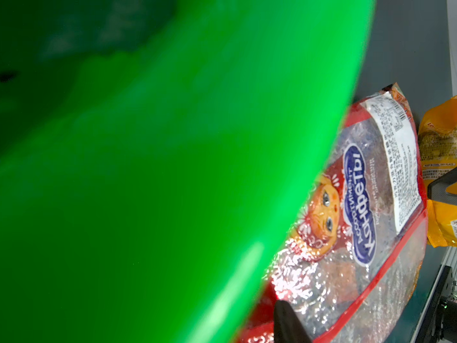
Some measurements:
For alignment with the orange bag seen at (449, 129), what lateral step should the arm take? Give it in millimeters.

254 millimeters right, more or less.

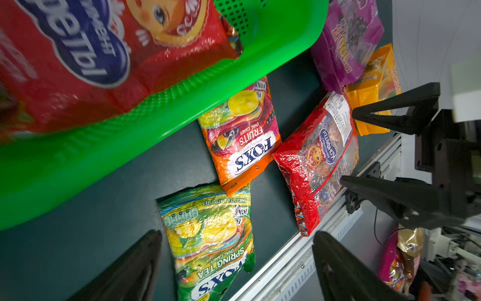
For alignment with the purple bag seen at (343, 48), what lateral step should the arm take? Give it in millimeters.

181 millimeters right, more or less.

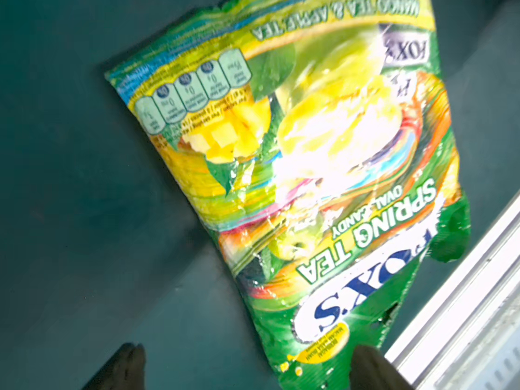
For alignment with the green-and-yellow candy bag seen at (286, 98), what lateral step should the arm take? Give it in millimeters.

13 millimeters right, more or less.

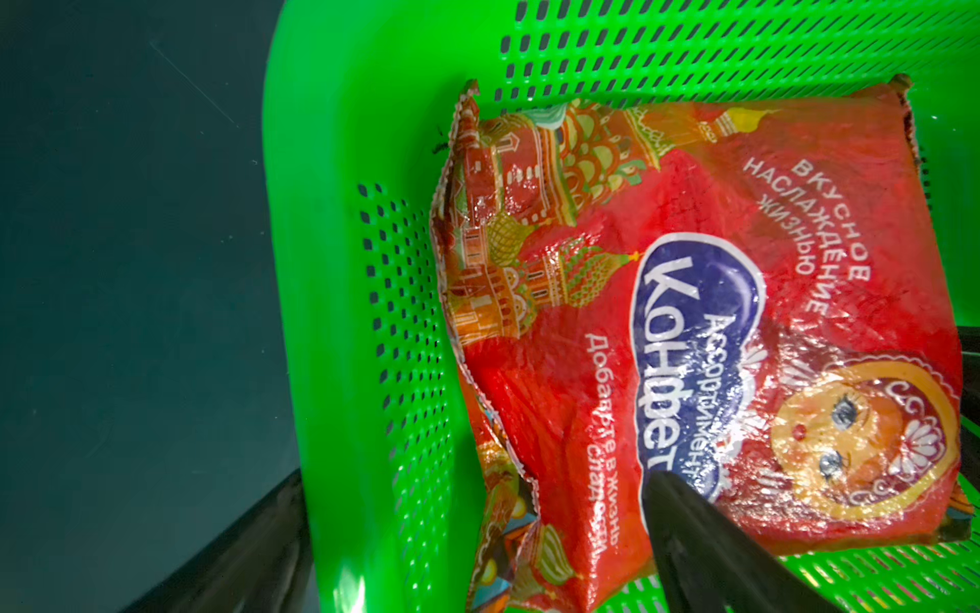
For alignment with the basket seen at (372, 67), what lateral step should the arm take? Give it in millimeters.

30 millimeters left, more or less.

